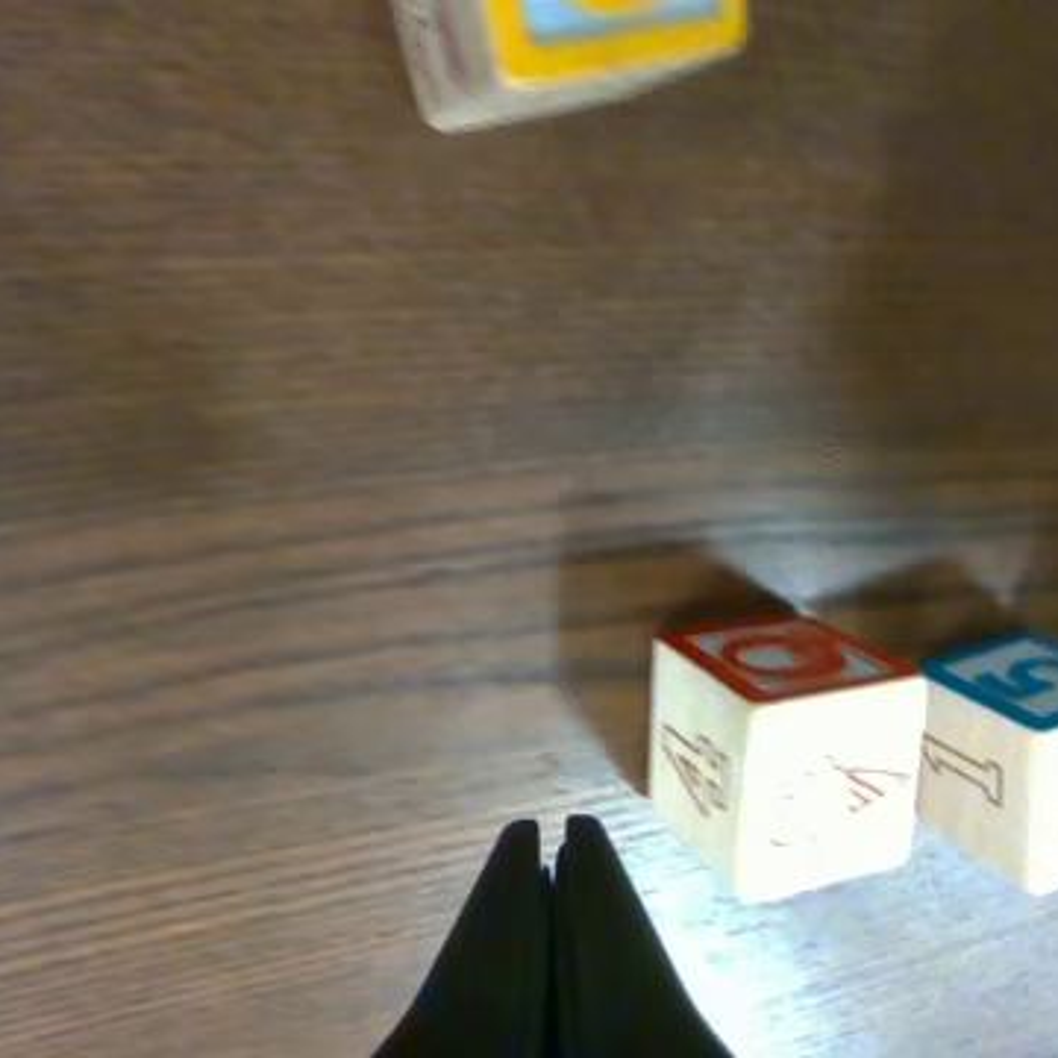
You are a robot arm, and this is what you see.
(1) If y counts upward from the bottom of the image, does max(y of the yellow-faced cube @ [515, 60], y of the block @ [783, 700]) equal the y of the yellow-faced cube @ [515, 60]?
Solution: Yes
(2) Would a robot that believes the block @ [783, 700] is further right than the yellow-faced cube @ [515, 60] in this view be mistaken?
Solution: No
(3) Picture a shutter sliding up over the image from the bottom. Which gets covered first: the yellow-faced cube @ [515, 60] or the block @ [783, 700]?
Solution: The block
(4) Scanning the picture right to left like Arabic text, which would you reach first, the yellow-faced cube @ [515, 60] or the block @ [783, 700]?
Solution: The block
